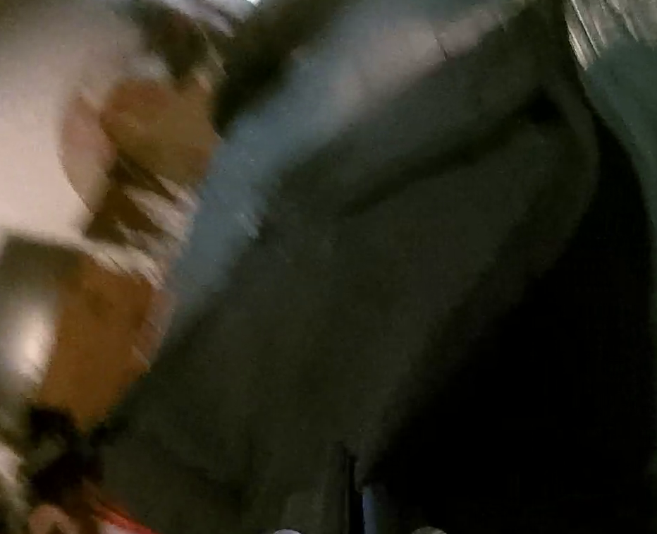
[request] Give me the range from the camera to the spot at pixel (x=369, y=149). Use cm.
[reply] 45.4 centimeters
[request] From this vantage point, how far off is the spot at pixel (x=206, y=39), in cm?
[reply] 229.1 centimeters
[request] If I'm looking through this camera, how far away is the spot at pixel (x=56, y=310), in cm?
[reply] 158.9 centimeters
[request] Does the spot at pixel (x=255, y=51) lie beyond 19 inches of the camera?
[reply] yes
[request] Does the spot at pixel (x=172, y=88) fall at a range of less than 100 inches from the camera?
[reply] yes
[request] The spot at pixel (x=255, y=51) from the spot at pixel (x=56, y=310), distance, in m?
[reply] 1.296 meters
